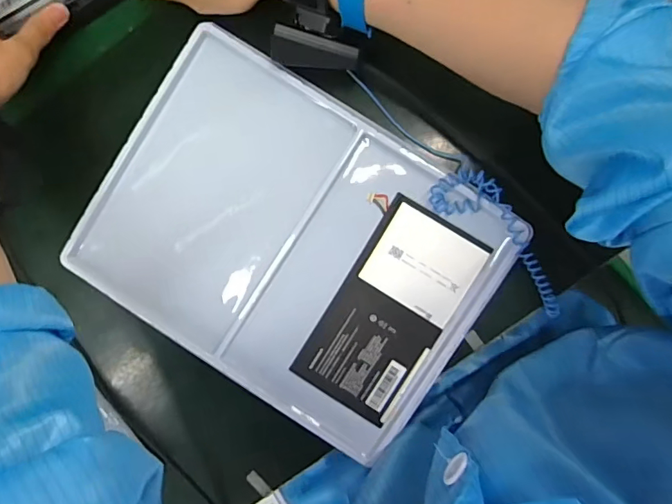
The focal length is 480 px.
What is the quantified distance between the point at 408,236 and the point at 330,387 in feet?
0.468

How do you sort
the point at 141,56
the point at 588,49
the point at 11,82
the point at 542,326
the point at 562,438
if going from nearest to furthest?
the point at 588,49
the point at 562,438
the point at 11,82
the point at 141,56
the point at 542,326

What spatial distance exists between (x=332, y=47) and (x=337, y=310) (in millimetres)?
207

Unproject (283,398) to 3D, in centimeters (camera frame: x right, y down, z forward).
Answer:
(-4.4, 12.3, 40.1)

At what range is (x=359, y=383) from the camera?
40.0cm

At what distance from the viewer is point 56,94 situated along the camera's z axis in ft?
1.377

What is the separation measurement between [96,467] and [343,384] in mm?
212

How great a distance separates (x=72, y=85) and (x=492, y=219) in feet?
1.246

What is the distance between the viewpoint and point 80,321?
42.5 cm

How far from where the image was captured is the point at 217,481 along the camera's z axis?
1.392 ft

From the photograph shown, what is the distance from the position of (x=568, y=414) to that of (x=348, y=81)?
0.293 m

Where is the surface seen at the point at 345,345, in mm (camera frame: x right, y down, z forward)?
(8, 78, 401)

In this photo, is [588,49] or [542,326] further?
[542,326]

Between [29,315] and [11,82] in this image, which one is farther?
[11,82]

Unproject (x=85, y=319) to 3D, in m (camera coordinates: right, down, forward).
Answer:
(-0.222, 0.060, 0.425)

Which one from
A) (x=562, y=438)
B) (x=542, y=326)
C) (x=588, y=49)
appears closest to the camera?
(x=588, y=49)

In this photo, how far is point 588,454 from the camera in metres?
0.258

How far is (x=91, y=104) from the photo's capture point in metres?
0.430

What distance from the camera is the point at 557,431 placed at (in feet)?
0.929

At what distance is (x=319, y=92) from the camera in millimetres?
395

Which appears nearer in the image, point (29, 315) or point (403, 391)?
point (29, 315)

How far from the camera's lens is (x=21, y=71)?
365mm

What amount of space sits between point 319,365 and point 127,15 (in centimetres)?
34.5
